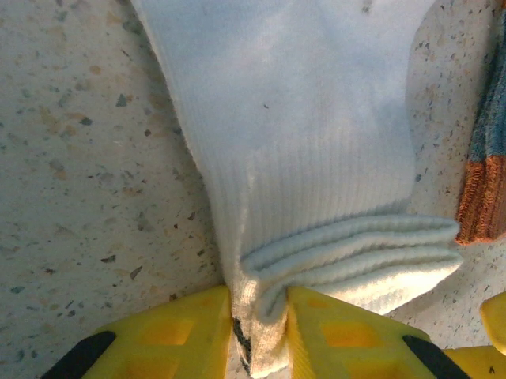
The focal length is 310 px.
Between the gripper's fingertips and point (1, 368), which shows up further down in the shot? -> Point (1, 368).
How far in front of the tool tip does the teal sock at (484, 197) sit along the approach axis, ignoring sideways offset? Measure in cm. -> 5.3 cm.
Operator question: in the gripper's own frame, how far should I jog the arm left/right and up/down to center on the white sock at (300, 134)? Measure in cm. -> Right by 1.2 cm; up by 4.7 cm.
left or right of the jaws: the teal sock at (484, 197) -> Right.
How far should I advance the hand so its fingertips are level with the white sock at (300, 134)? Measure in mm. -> 17 mm.
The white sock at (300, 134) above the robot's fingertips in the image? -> Yes.
